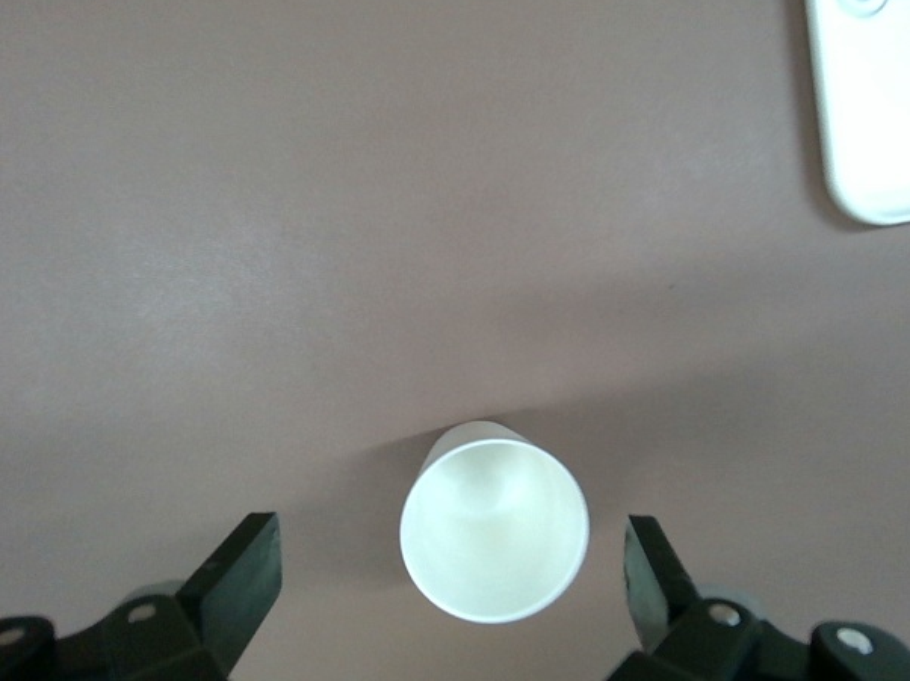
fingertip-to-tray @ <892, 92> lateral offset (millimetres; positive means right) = +238
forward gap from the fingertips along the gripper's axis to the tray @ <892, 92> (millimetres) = 181
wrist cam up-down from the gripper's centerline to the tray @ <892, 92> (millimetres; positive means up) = +179
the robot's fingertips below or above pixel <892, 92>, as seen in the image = below
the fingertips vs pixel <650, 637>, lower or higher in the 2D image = higher
